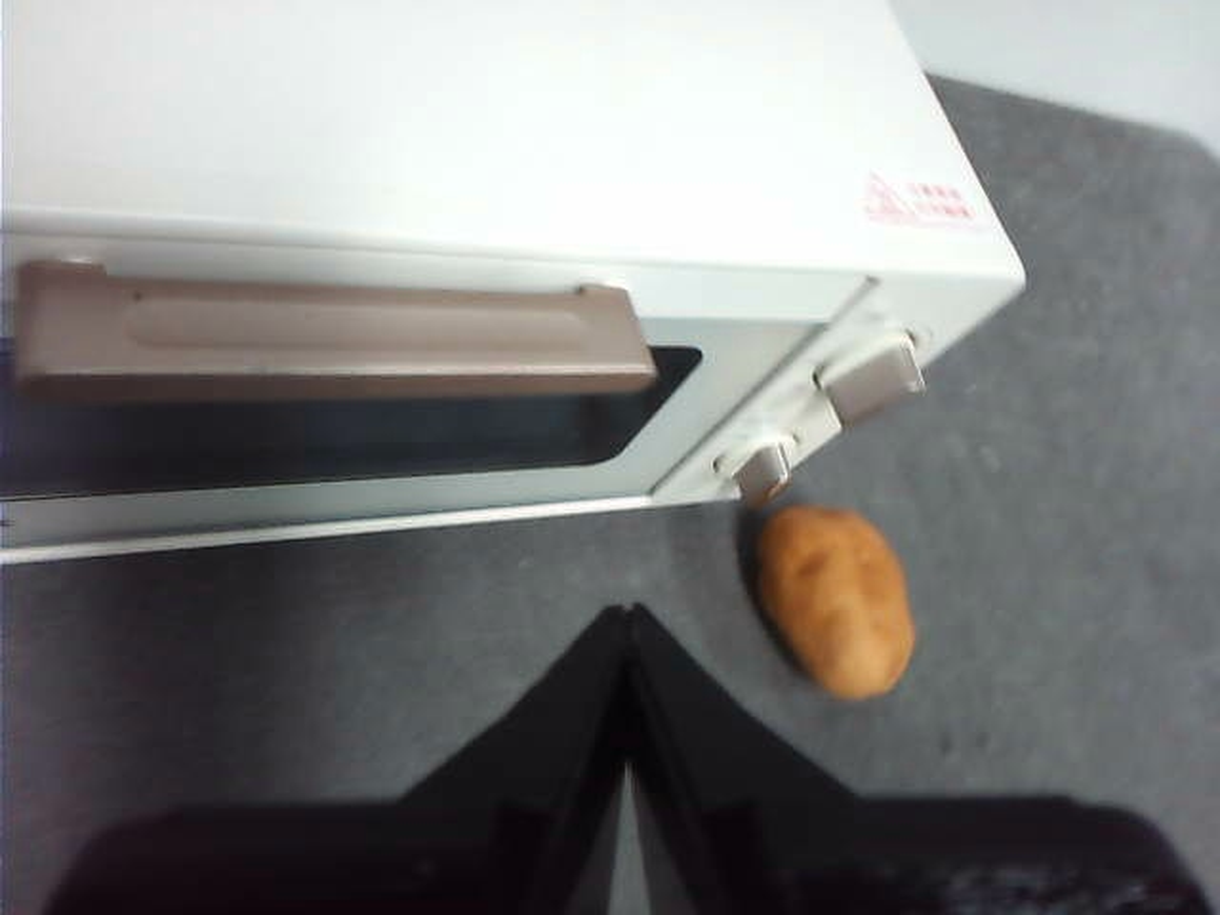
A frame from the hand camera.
how long is the potato
0.095 m
i wonder if the potato is wider than 0.03 m
(yes/no)
yes
What's the depth of the potato in this frame?
0.397 m
